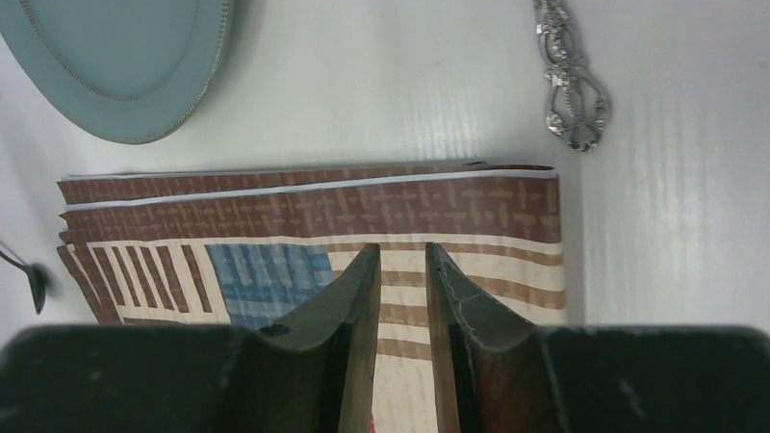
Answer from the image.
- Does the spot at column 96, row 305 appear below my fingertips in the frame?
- yes
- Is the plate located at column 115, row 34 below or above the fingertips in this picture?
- above
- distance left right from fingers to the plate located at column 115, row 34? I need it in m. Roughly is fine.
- left 0.18 meters
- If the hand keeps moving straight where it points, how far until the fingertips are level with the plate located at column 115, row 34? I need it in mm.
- 165 millimeters
